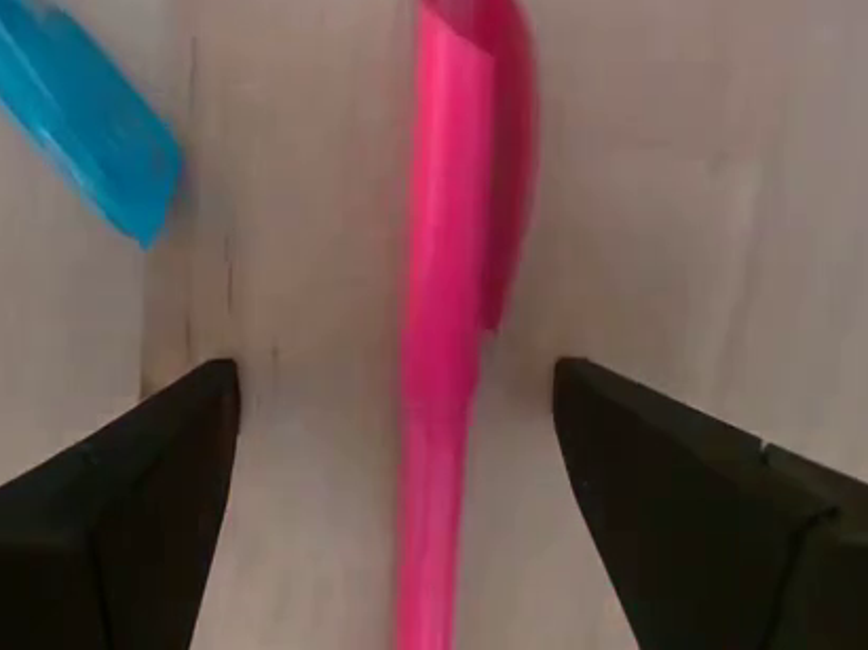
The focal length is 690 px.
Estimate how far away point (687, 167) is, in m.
0.11
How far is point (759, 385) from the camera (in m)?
0.12
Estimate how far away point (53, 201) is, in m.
0.10
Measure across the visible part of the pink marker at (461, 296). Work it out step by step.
Actual span: about 1.6 cm
Opposite edges: (409, 294), (506, 299)
Apparent span = sqrt((506 - 409)^2 + (299 - 294)^2) = 97 px
